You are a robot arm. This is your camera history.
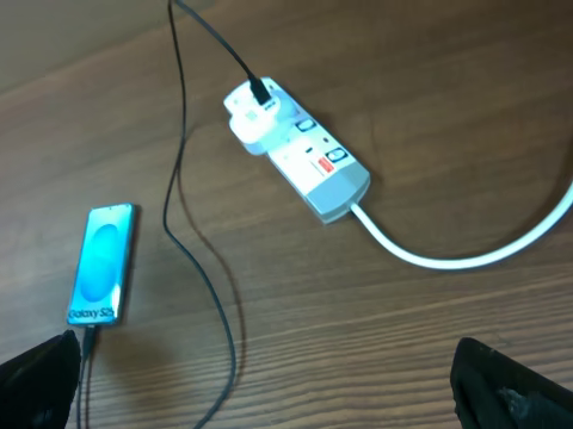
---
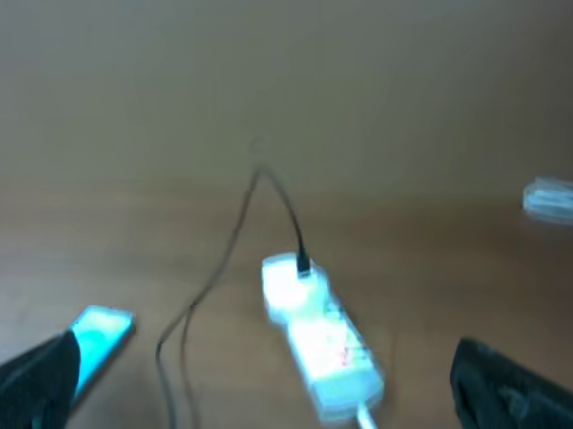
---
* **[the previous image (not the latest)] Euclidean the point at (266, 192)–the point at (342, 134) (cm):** 10.6
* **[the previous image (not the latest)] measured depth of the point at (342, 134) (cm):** 43.5
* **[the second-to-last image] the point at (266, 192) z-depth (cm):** 42.9
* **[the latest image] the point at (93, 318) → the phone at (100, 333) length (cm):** 3.0
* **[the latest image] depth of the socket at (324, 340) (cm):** 39.1
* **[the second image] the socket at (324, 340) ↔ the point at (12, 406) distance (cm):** 34.7
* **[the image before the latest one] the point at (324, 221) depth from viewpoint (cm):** 39.5
